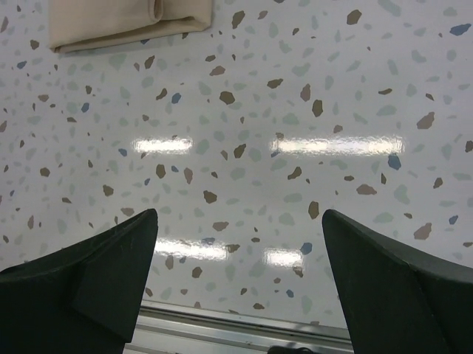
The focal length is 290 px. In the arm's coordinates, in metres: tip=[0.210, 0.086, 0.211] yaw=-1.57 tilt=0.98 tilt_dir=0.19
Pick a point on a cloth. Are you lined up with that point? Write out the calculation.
Cloth: at (81, 23)
Going straight down, the gripper lands at: (285, 209)
Error right in the picture ≈ -0.261 m
Error up in the picture ≈ 0.243 m
Picture right, in the arm's axes = (cos(yaw), sin(yaw)) = (cos(-1.57), sin(-1.57)) = (0.001, -1.000)
Picture up, in the arm's axes = (-sin(yaw), cos(yaw)) = (1.000, 0.001)
Move = error right * picture right + error up * picture up = -0.261 * (0.001, -1.000) + 0.243 * (1.000, 0.001) = (0.243, 0.261) m
New position = tip + move = (0.210, 0.086) + (0.243, 0.261) = (0.453, 0.347) m
Distance to move = sqrt(0.243^2 + 0.261^2) = 0.357 m
Lined up (within 0.02 m)? 0.357 >= 0.02, so no
